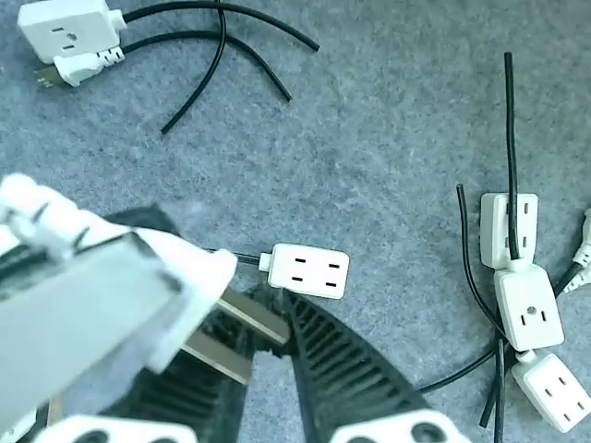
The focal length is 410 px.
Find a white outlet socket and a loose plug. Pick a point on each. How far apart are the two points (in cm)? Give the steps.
White outlet socket: pixel (305, 270), depth ≈ 26.5 cm
Loose plug: pixel (80, 62), depth ≈ 25.8 cm
Difference in the image plane ≈ 19.0 cm
Depth difference = 26.5 - 25.8 = 0.7 cm
Straight-line distance = √(difference in the image plane² + depth difference²) = √(19.0² + 0.7²) = 19.0 cm
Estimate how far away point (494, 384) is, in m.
0.292
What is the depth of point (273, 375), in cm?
28.4
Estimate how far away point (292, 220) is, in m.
0.282
